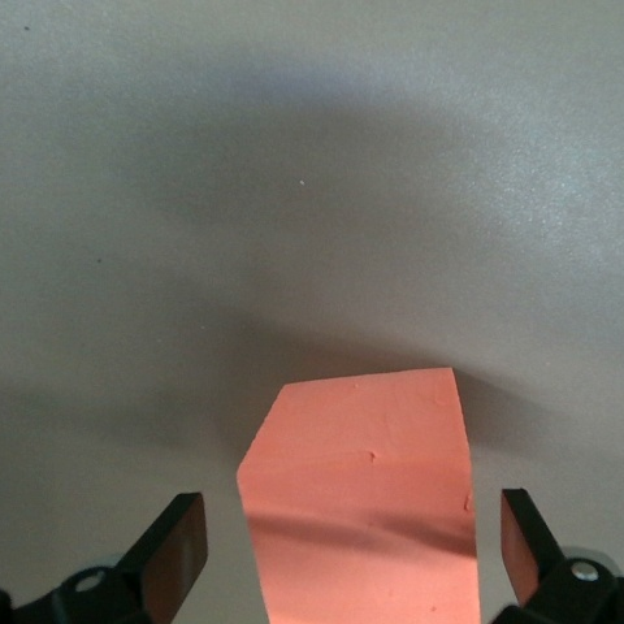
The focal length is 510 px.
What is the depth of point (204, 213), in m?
0.172
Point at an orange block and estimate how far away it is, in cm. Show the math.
Pixel: (354, 475)
Edges: (245, 512), (471, 495)
Span in pixels = sqrt((471 - 245)^2 + (512 - 495)^2) = 227 px
Real span ≈ 6.0 cm
Depth = focal length * real span / span in pixels = 510 * 6.0 / 227 = 13.5 cm
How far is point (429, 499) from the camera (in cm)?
13.0
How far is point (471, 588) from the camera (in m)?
0.137
